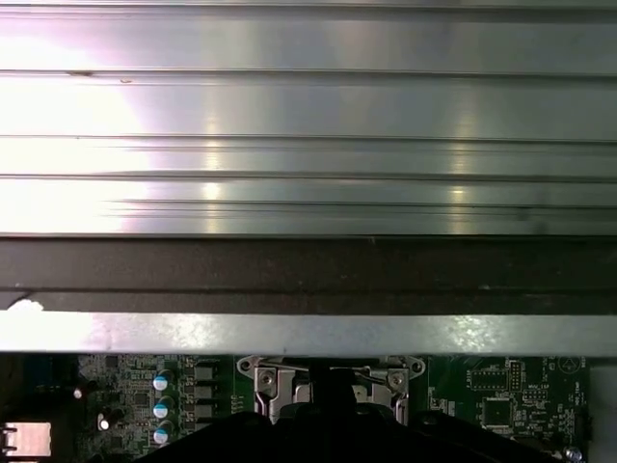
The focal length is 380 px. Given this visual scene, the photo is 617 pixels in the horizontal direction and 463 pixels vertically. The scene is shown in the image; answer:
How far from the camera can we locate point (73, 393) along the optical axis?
20.7cm

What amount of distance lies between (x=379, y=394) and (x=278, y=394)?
54mm

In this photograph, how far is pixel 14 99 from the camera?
0.223 metres

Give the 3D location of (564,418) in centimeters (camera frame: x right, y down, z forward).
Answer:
(14.2, 10.1, 21.0)

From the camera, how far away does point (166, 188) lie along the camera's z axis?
22.8cm

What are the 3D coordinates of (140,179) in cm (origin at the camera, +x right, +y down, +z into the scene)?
(-10.1, -3.4, 22.8)

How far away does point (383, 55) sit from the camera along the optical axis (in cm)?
21.9

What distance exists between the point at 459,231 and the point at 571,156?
78mm

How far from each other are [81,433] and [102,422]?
0.083 ft

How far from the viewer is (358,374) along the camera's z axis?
0.204 meters

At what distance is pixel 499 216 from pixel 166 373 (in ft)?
0.692

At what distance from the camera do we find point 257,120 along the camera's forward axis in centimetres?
22.4

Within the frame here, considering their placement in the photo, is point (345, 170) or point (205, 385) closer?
point (205, 385)

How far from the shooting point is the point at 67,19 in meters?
0.219

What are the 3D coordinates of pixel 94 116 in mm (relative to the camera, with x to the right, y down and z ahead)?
(-127, -72, 224)

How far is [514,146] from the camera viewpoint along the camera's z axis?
0.729ft

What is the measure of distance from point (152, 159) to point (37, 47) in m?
0.092

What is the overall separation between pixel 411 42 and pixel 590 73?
10.5 centimetres

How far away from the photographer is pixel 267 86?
22.3 cm
